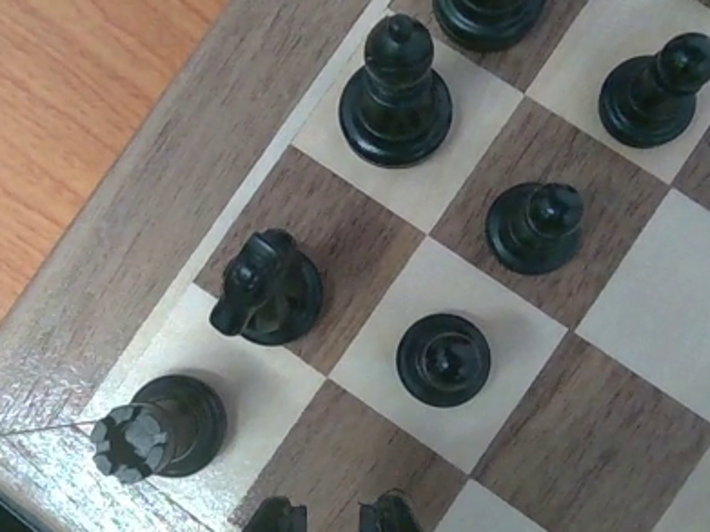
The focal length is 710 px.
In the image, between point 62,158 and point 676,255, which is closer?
point 676,255

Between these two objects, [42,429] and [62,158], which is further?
[62,158]

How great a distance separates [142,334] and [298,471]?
0.037 metres

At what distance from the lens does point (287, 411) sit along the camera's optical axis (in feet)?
0.407

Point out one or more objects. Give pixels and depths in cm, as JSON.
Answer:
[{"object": "knight", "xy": [266, 289], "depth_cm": 9.9}, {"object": "rook", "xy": [162, 429], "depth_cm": 9.9}, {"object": "bishop", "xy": [400, 93], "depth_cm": 10.6}]

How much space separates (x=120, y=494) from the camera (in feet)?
0.407

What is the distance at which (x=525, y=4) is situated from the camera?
122 millimetres

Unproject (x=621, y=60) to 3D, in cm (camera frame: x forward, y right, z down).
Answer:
(12.8, 4.7, -3.6)

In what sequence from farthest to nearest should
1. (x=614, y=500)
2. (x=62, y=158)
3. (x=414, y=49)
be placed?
(x=62, y=158) > (x=614, y=500) > (x=414, y=49)

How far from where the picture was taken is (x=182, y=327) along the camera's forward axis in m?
0.127

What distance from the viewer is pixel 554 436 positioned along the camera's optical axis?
12.2 cm

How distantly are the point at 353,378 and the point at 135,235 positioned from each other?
0.155ft

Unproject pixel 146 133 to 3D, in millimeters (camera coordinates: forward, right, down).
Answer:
(131, -39, -24)

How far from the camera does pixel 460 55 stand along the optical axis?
13.0cm

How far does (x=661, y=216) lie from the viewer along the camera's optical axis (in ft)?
0.410

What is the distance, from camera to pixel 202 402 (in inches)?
4.69

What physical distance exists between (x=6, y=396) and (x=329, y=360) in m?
0.060

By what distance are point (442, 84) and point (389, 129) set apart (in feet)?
0.041
